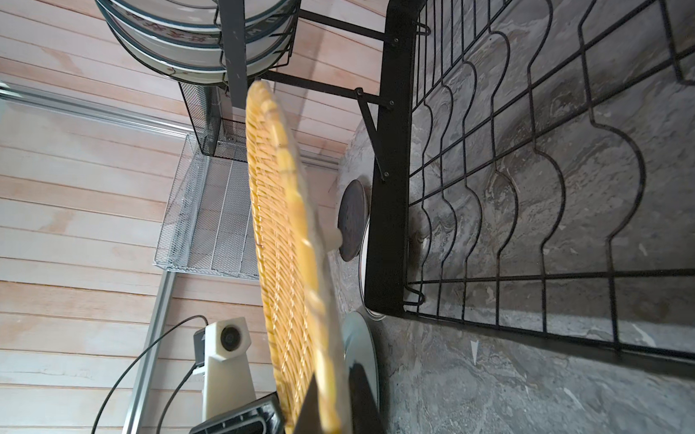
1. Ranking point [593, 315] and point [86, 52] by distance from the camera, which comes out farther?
Point [86, 52] is further away.
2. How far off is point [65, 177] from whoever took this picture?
About 0.726 meters from the camera.
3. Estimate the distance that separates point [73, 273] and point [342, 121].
approx 0.779 meters
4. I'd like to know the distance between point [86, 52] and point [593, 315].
Best guess: 0.970 meters.
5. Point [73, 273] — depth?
The depth is 0.677 meters.
